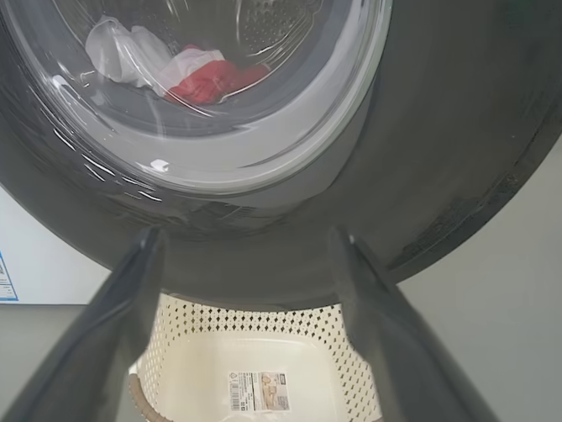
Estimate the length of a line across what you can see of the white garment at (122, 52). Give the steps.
Actual size: about 12.3 cm
Edge pixels: (85, 40), (189, 73)
Apparent size = sqrt((189 - 85)^2 + (73 - 40)^2) = 109 px
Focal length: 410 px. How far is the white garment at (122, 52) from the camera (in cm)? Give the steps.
Distance from the camera = focal length * actual size / apparent size = 410 * 12.3 / 109 = 46.3 cm
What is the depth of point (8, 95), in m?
0.372
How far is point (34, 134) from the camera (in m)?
0.391
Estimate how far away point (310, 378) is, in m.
0.578
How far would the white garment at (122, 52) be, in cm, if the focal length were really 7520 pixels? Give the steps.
Distance from the camera = focal length * actual size / apparent size = 7520 * 12.3 / 109 = 848.6 cm
